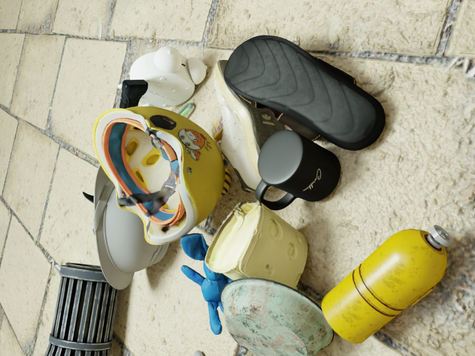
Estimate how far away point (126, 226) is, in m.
0.92
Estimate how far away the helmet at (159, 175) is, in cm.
82.9
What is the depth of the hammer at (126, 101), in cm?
102.5
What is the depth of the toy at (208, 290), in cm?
81.6
